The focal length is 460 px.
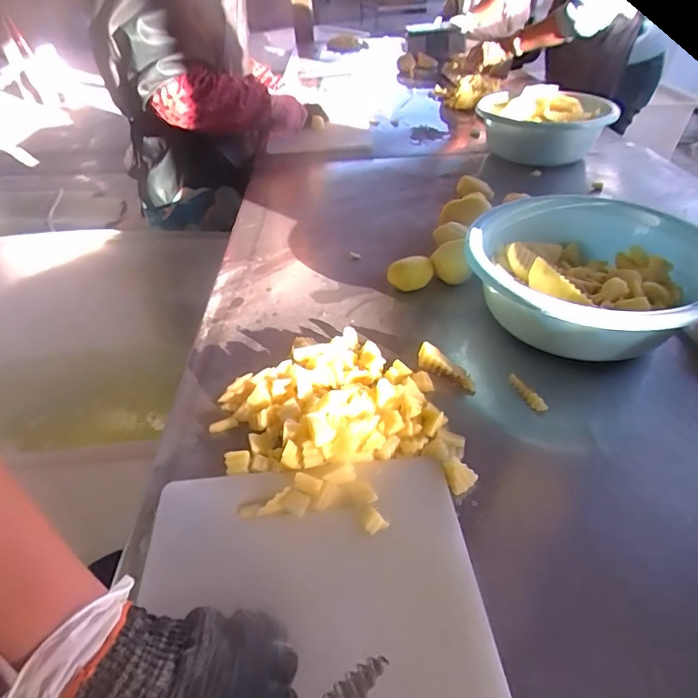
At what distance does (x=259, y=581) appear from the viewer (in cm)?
36.7

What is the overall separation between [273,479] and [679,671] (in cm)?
32.5

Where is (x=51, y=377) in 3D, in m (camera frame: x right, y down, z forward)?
(-0.766, 0.075, 1.192)

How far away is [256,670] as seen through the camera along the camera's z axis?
26.4 cm

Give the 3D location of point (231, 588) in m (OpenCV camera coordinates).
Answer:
(-0.094, 0.190, 0.367)

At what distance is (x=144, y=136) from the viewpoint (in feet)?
3.488

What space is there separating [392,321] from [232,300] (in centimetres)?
22.7

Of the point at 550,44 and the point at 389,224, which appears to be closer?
the point at 389,224

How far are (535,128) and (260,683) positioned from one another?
94.5 cm

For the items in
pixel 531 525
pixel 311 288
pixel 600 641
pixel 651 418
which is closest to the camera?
pixel 600 641

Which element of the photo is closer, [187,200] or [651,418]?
[651,418]

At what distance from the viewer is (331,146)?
113.8 cm

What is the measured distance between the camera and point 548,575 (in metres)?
0.361

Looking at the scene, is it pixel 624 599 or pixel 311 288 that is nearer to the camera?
pixel 624 599

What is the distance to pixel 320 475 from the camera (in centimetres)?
41.5

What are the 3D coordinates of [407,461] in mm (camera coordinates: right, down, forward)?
(55, 105, 434)

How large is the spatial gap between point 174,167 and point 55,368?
0.604 m

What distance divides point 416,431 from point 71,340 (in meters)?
1.099

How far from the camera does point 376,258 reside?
2.311 feet

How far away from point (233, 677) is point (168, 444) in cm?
25.4

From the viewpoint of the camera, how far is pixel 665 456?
43.7 cm

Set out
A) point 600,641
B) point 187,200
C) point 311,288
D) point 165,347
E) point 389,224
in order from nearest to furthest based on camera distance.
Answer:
point 600,641 → point 311,288 → point 389,224 → point 187,200 → point 165,347

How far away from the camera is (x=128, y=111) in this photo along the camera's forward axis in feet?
3.377
